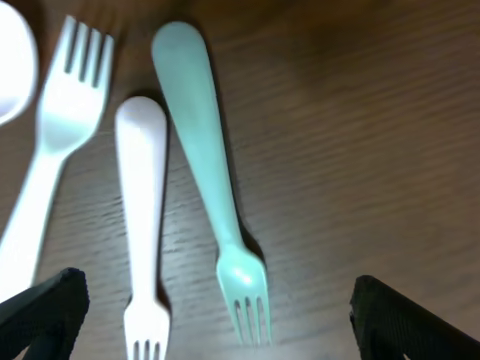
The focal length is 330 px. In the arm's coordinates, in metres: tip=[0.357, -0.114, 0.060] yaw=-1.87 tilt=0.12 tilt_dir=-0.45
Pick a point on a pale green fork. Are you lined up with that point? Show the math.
Pale green fork: at (209, 170)
Spot straight below the gripper: (215, 210)
Error right in the picture ≈ -0.002 m
Error up in the picture ≈ 0.021 m
Picture right, in the arm's axes = (cos(yaw), sin(yaw)) = (cos(-1.87), sin(-1.87)) = (-0.295, -0.956)
Picture up, in the arm's axes = (-sin(yaw), cos(yaw)) = (0.956, -0.295)
Move = error right × picture right + error up × picture up = -0.002 × (-0.295, -0.956) + 0.021 × (0.956, -0.295) = (0.021, -0.004) m
New position = tip + move = (0.357, -0.114) + (0.021, -0.004) = (0.378, -0.118) m
Length of the move = √(0.021² + (-0.004)²) = 0.021 m
Lined up (within 0.02 m)? 0.021 ≥ 0.02, so no
